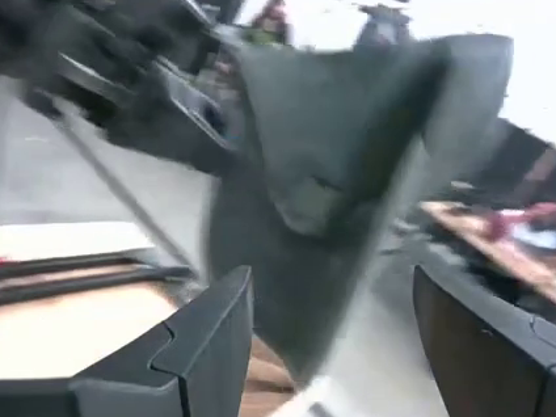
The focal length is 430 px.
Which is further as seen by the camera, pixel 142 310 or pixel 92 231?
pixel 92 231

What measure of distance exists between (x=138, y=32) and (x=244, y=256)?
0.164m

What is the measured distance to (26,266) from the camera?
69.1cm

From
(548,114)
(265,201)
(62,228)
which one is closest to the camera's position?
(265,201)

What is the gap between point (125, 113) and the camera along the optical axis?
269 millimetres

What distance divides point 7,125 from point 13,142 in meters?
0.255

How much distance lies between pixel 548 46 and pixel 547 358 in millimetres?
4225

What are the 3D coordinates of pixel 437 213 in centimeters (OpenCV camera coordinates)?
(111.8, 3.2, 292.6)

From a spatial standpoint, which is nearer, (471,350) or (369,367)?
(471,350)

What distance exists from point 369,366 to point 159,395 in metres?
2.598

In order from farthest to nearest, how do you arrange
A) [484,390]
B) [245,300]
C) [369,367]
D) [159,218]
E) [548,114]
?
[548,114]
[159,218]
[369,367]
[245,300]
[484,390]

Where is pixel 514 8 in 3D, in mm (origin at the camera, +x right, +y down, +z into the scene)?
(1968, -1663, 3436)

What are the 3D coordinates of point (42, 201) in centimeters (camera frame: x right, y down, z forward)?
(-126.2, -3.8, 235.8)

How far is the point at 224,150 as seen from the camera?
0.291m

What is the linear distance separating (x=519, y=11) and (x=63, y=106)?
13.561 feet

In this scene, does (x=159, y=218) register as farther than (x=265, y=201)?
Yes

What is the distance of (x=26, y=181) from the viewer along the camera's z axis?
2.443 metres

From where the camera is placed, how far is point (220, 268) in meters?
0.306

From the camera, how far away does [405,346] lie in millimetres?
2790

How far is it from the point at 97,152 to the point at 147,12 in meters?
3.131

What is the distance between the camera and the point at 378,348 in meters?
2.634

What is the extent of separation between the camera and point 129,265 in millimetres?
825

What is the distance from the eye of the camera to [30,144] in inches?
111.42
